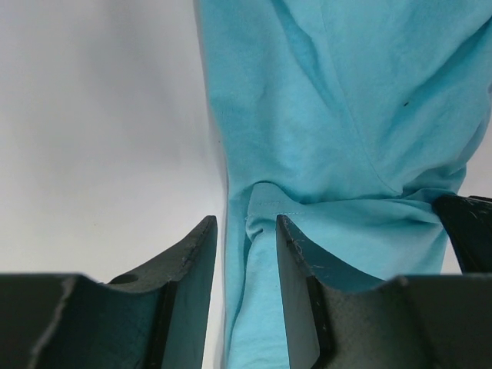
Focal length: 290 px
The lateral correction needed for the cloth near [350, 104] is to the right.
